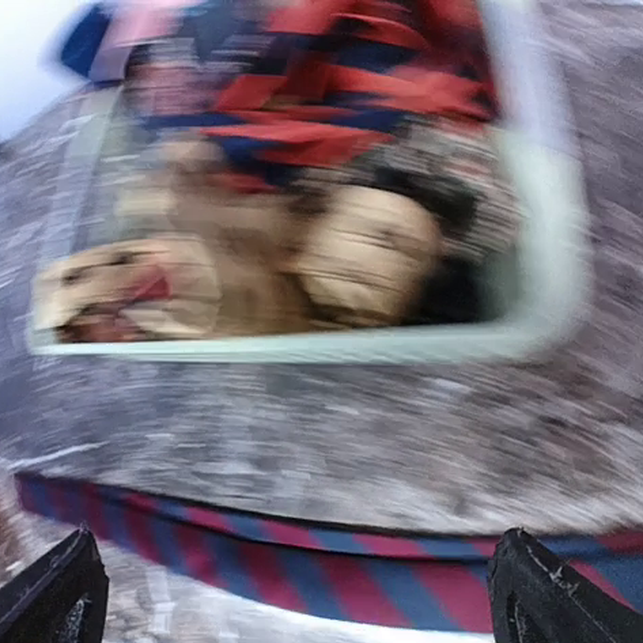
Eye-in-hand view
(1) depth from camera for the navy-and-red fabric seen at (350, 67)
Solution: The scene depth at the navy-and-red fabric seen at (350, 67) is 7.5 in.
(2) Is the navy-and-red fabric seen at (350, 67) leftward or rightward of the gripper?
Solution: To line up with the navy-and-red fabric seen at (350, 67), the gripper must shift right.
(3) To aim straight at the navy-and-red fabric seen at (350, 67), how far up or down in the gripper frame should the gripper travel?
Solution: In the wrist camera image, the vertical offset of the navy-and-red fabric seen at (350, 67) from the gripper's pointing line is 4.4 in up.
